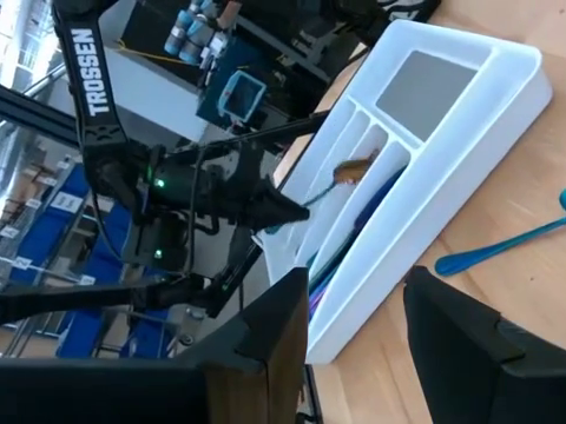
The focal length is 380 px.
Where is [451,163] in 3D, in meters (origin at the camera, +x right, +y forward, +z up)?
(0.167, 0.366, 0.049)

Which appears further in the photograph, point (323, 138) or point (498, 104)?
point (323, 138)

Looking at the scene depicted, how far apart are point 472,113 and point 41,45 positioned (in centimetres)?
533.6

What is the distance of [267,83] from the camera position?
2.741m

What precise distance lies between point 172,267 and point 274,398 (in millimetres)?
431

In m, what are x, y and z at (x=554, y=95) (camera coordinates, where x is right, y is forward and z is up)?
(0.235, 0.308, 0.101)

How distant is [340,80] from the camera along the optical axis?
2.390ft

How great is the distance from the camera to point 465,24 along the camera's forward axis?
458mm

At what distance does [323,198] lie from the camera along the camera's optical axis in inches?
20.99

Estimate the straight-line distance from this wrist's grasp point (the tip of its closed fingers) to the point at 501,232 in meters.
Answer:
0.256

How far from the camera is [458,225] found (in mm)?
349

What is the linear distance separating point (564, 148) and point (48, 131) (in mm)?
628

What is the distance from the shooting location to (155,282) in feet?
2.489

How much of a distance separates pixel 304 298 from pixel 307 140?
0.663m

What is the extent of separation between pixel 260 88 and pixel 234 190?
230.3cm

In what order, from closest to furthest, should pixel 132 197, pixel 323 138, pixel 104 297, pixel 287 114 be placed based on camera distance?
pixel 132 197, pixel 323 138, pixel 104 297, pixel 287 114

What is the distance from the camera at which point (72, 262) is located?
3.621m

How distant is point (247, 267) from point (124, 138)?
0.400 m

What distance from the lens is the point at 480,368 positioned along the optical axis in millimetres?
61

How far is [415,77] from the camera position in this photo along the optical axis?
50.0 centimetres

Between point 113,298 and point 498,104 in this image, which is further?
point 113,298

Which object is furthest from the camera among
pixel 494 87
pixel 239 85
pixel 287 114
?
pixel 287 114

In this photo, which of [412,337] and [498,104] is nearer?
[412,337]

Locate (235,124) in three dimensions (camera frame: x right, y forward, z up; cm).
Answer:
(-32.9, 273.6, 61.8)

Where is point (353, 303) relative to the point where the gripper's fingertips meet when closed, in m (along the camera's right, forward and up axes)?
(0.053, 0.286, -0.076)

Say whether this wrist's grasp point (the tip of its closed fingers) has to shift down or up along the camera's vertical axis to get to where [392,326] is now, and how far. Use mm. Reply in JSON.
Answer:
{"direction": "down", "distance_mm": 97}

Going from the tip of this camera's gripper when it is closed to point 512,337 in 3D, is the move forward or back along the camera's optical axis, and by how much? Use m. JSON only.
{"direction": "back", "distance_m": 0.046}
